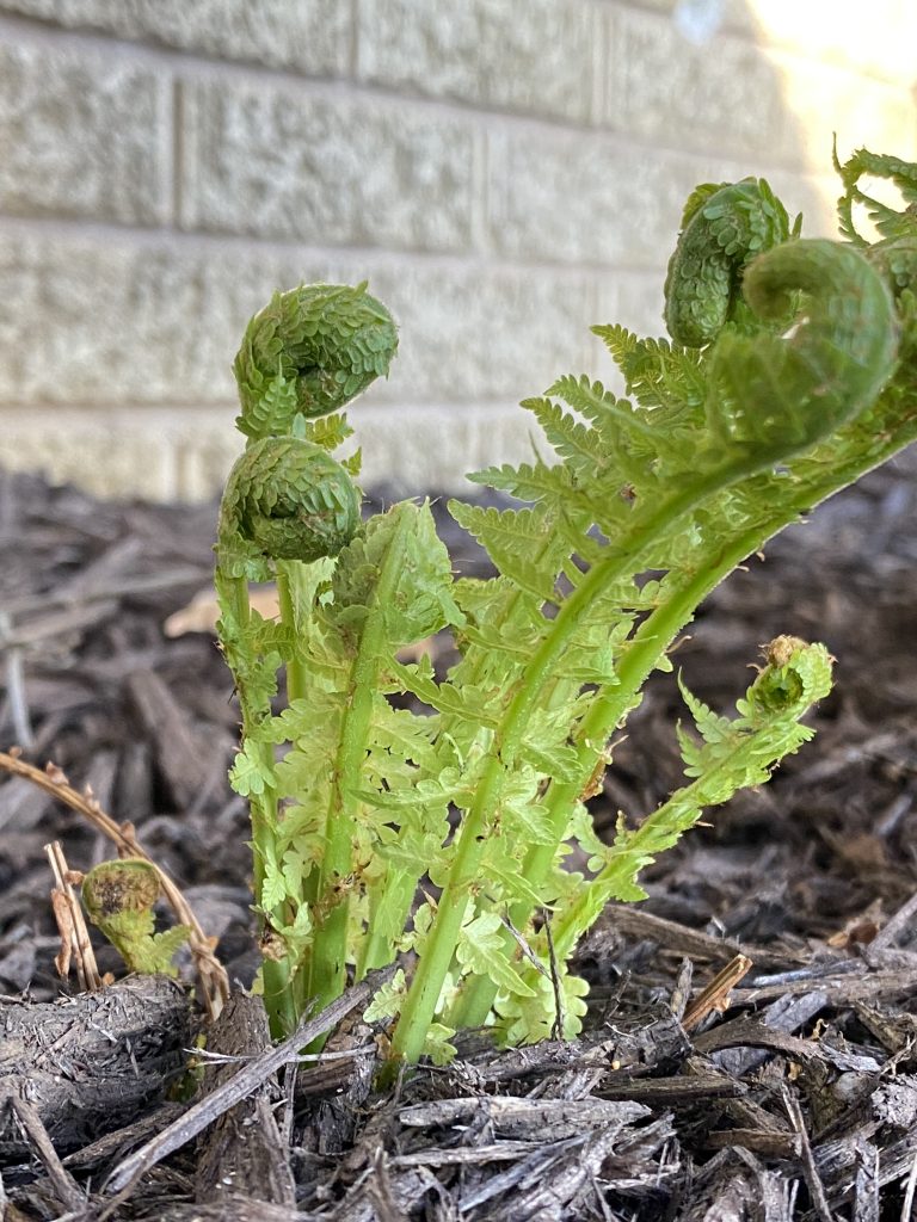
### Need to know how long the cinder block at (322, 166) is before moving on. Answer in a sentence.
The length of the cinder block at (322, 166) is about 0.37 m.

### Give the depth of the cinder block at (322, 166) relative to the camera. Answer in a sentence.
The cinder block at (322, 166) lies at roughly 2.33 m from the camera.

